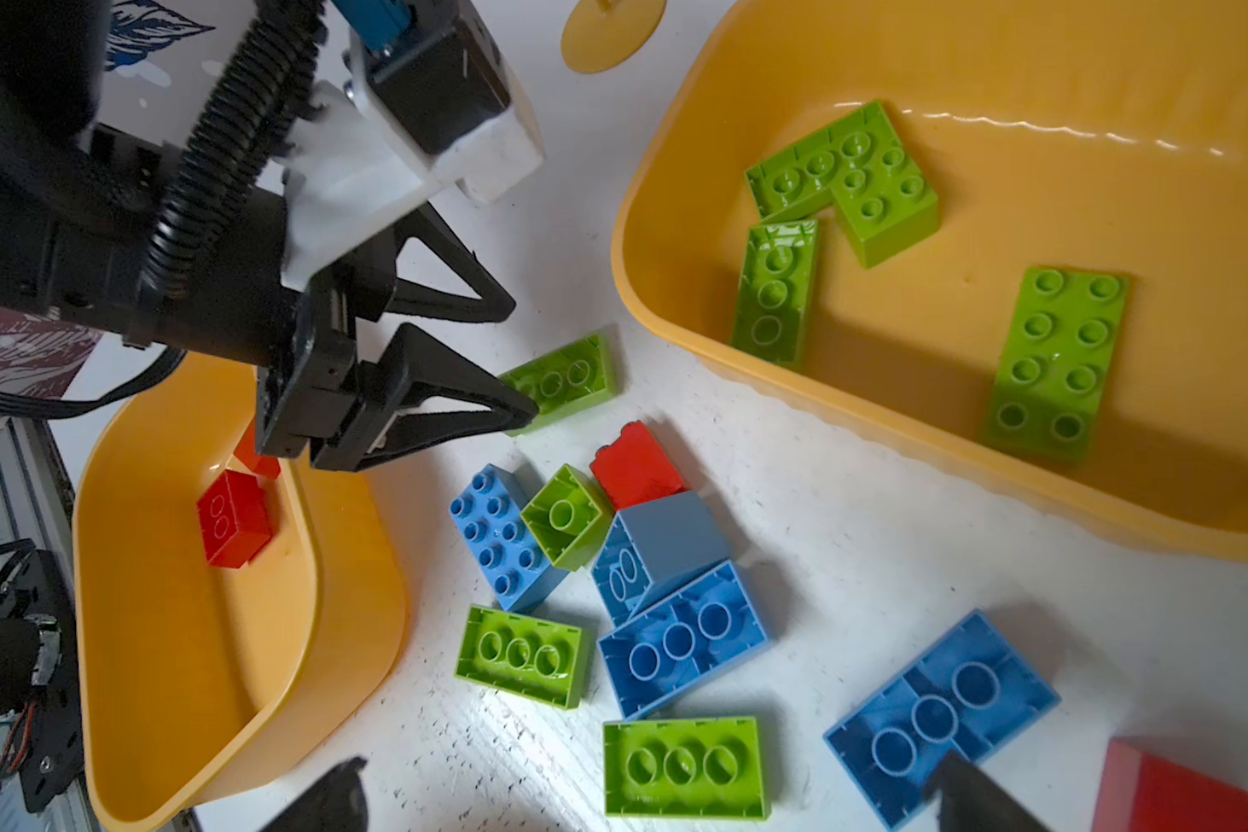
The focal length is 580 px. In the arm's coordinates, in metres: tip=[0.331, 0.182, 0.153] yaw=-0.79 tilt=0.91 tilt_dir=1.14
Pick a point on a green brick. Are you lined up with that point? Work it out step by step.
Green brick: pixel (563, 374)
Going straight down, the gripper lands at: (802, 735)
Error right in the image ≈ -0.102 m
Error up in the image ≈ 0.157 m
Image right, in the arm's axes = (cos(yaw), sin(yaw)) = (cos(-0.79), sin(-0.79)) = (0.704, -0.710)
Image up, in the arm's axes = (-sin(yaw), cos(yaw)) = (0.710, 0.704)
Move = error right × image right + error up × image up = -0.102 × (0.704, -0.710) + 0.157 × (0.710, 0.704) = (0.040, 0.183) m
Target = tip + move = (0.331, 0.182) + (0.040, 0.183) = (0.371, 0.365) m
Length of the move = √(0.040² + 0.183²) = 0.187 m
Lined up (within 0.02 m)? 0.187 ≥ 0.02, so no
